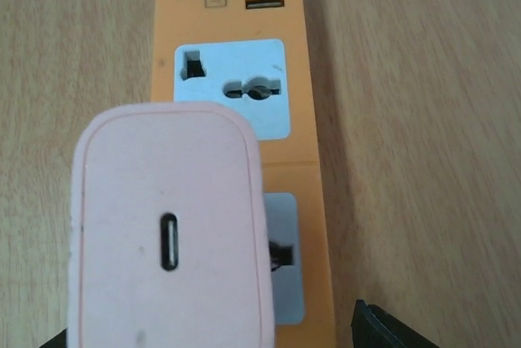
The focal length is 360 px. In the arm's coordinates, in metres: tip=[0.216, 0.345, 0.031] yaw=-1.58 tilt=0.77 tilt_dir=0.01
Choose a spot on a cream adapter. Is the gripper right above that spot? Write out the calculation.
Cream adapter: pixel (170, 327)
Going straight down, the gripper lands at: (237, 324)
Error right in the image: about -0.009 m
Error up in the image: about 0.000 m
Image right, in the arm's axes = (cos(yaw), sin(yaw)) = (cos(-1.58), sin(-1.58)) = (-0.009, -1.000)
Image up, in the arm's axes = (-sin(yaw), cos(yaw)) = (1.000, -0.009)
Move = error right * image right + error up * image up = -0.009 * (-0.009, -1.000) + 0.000 * (1.000, -0.009) = (0.000, 0.009) m
Goal = tip + move = (0.216, 0.345) + (0.000, 0.009) = (0.216, 0.354) m
Distance to move = sqrt(0.000^2 + 0.009^2) = 0.009 m
Lined up (within 0.02 m)? 0.009 < 0.02, so yes
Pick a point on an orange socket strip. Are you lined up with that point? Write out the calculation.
Orange socket strip: pixel (194, 13)
Going straight down, the gripper lands at: (237, 324)
Error right in the image: about -0.015 m
Error up in the image: about 0.094 m
Image right, in the arm's axes = (cos(yaw), sin(yaw)) = (cos(-1.58), sin(-1.58)) = (-0.009, -1.000)
Image up, in the arm's axes = (-sin(yaw), cos(yaw)) = (1.000, -0.009)
Move = error right * image right + error up * image up = -0.015 * (-0.009, -1.000) + 0.094 * (1.000, -0.009) = (0.094, 0.014) m
Goal = tip + move = (0.216, 0.345) + (0.094, 0.014) = (0.310, 0.359) m
Distance to move = sqrt(0.094^2 + 0.014^2) = 0.095 m
Lined up (within 0.02 m)? 0.095 >= 0.02, so no
